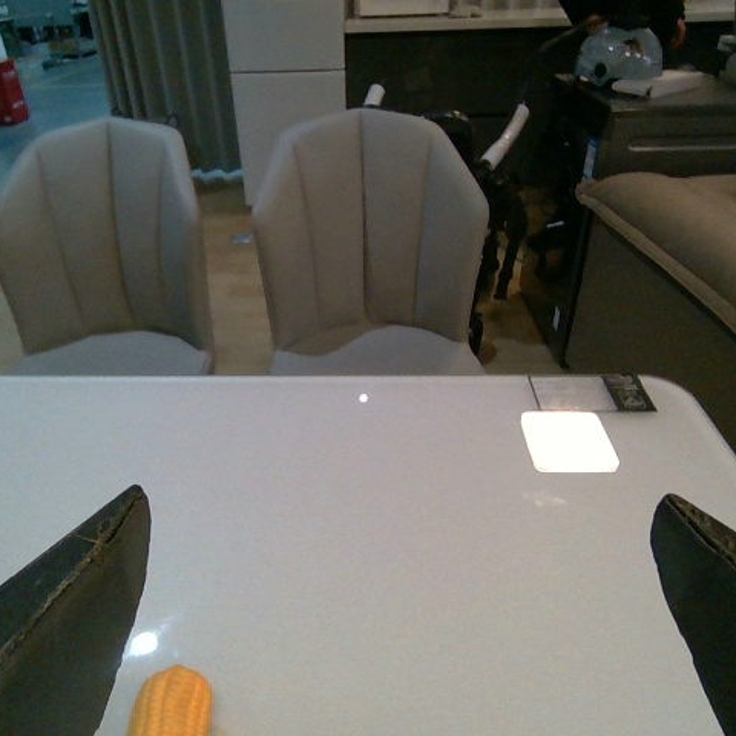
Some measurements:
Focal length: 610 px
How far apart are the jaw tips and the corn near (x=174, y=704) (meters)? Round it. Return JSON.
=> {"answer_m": 0.33}
